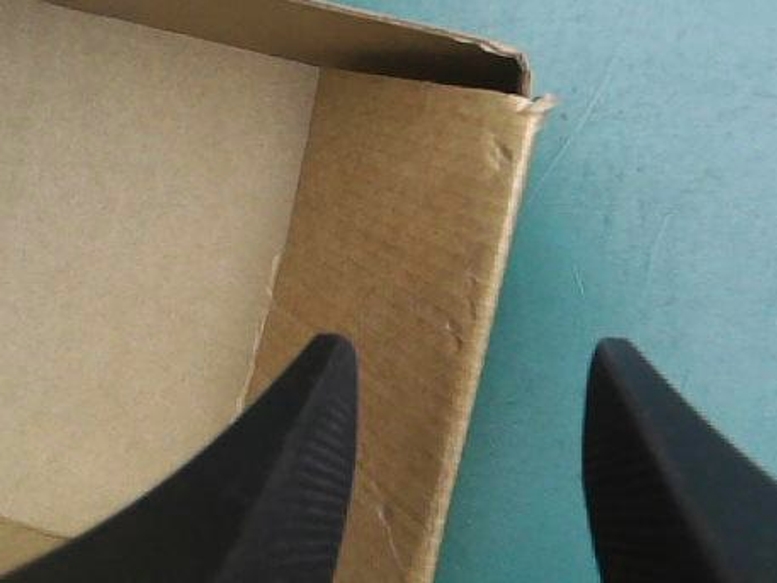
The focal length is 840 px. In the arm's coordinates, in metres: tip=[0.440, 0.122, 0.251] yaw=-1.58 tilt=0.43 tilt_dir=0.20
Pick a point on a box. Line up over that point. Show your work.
Box: at (187, 172)
Going straight down, the gripper lands at: (490, 343)
Gap right in the picture ≈ -0.109 m
Gap up in the picture ≈ 0.041 m
Picture right, in the arm's axes = (cos(yaw), sin(yaw)) = (cos(-1.58), sin(-1.58)) = (-0.009, -1.000)
Picture up, in the arm's axes = (-sin(yaw), cos(yaw)) = (1.000, -0.009)
Move = gap right × picture right + gap up × picture up = -0.109 × (-0.009, -1.000) + 0.041 × (1.000, -0.009) = (0.042, 0.109) m
Target = tip + move = (0.440, 0.122) + (0.042, 0.109) = (0.482, 0.231) m
Length of the move = √(0.042² + 0.109²) = 0.117 m
Lined up already (within 0.02 m)? 0.117 ≥ 0.02, so no
